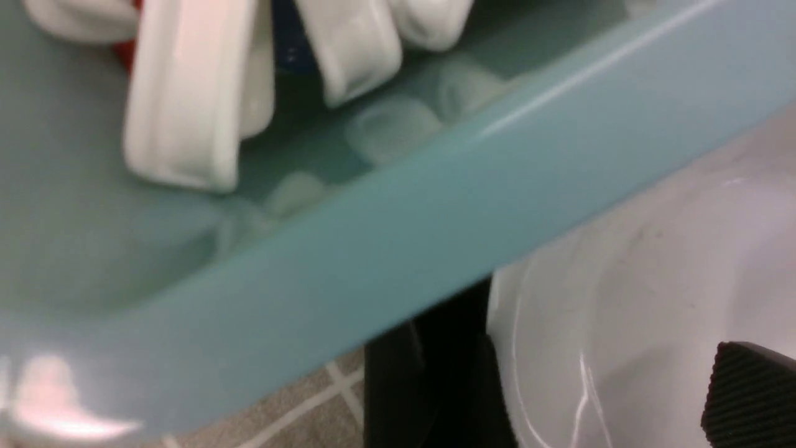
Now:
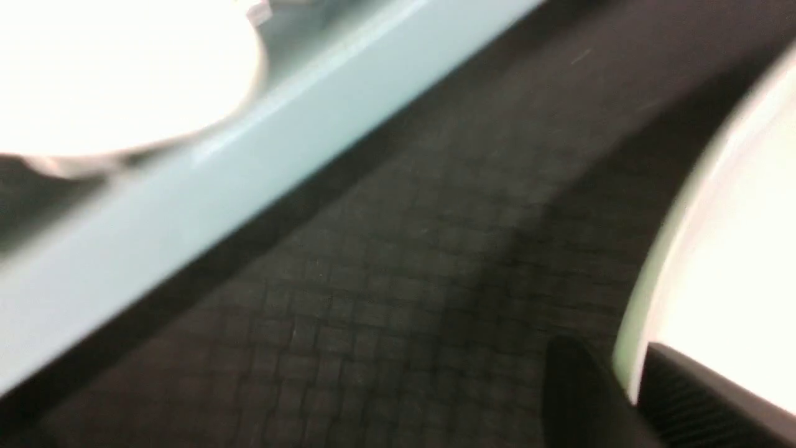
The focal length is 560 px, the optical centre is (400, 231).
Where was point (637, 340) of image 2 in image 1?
moved
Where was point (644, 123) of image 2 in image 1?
out of view
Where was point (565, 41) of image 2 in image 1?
out of view
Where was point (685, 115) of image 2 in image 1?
out of view
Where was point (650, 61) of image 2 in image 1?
out of view
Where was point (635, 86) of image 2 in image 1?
out of view
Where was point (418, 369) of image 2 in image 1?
out of view
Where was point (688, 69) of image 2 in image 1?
out of view
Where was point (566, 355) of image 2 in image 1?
on the gripper
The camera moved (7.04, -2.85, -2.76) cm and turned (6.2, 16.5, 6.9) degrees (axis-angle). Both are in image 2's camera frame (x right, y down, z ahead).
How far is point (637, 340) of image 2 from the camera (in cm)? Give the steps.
Same point in image 1: it moved, so can't triangulate
Estimated depth: about 11.3 cm
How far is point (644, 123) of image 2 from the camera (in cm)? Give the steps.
Same point in image 1: out of view, so can't triangulate
Estimated depth: about 20.1 cm
